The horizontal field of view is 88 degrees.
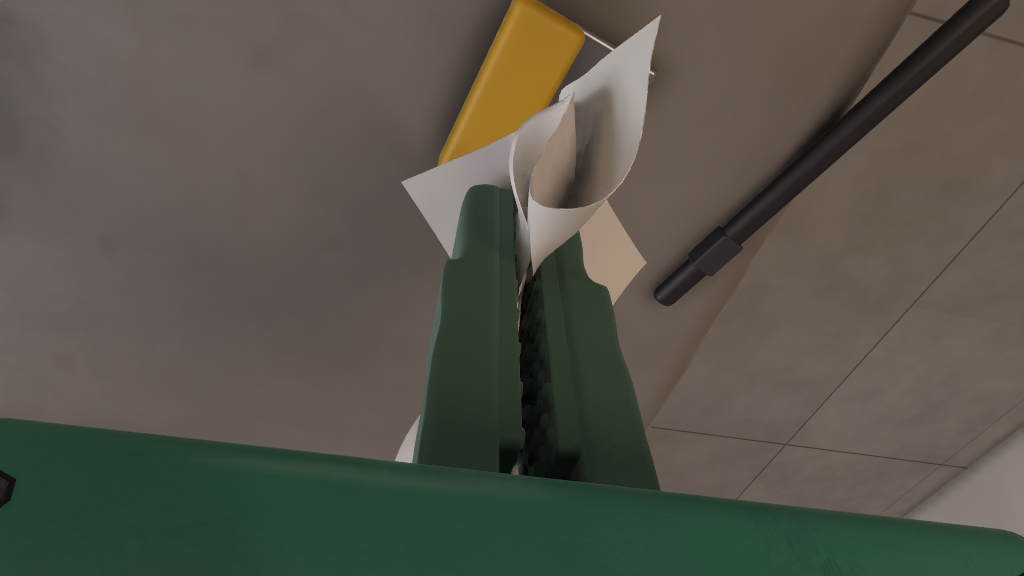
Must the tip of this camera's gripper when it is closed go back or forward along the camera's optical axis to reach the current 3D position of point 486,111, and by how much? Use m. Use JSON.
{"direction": "forward", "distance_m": 0.025}

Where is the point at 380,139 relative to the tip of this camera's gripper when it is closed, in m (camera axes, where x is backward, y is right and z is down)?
(-0.048, -0.048, -0.028)

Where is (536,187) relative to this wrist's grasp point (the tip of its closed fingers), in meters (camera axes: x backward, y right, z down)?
(0.062, 0.004, 0.010)

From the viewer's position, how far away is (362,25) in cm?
16.8

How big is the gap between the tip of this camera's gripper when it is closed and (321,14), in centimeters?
8.8

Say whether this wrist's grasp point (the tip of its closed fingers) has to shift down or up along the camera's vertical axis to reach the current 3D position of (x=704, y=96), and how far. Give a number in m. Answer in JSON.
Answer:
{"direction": "up", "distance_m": 0.042}

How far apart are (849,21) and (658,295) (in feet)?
0.386

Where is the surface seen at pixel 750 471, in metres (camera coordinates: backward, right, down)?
(-1.662, 0.752, 0.578)

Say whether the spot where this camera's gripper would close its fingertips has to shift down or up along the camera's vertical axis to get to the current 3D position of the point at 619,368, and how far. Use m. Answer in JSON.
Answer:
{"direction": "down", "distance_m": 0.038}

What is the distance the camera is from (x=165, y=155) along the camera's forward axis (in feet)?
0.635

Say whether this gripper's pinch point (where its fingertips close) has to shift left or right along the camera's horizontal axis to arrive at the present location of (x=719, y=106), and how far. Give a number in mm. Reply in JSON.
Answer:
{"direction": "right", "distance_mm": 74}

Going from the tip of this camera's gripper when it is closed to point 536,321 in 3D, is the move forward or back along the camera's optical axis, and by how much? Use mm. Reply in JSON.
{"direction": "back", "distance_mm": 52}

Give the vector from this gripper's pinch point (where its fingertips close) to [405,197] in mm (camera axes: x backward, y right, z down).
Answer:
(-63, -41, -10)

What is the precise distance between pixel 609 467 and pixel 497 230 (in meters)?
0.054

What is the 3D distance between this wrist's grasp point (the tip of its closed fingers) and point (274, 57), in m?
0.097

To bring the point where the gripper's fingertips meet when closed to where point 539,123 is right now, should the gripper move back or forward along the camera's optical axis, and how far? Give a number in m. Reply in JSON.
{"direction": "back", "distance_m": 0.050}

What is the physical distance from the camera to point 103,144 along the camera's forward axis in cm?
19.1

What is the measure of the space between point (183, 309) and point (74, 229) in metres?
0.051

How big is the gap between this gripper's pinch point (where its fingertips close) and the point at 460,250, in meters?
0.046

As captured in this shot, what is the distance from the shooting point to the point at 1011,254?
1.159 metres
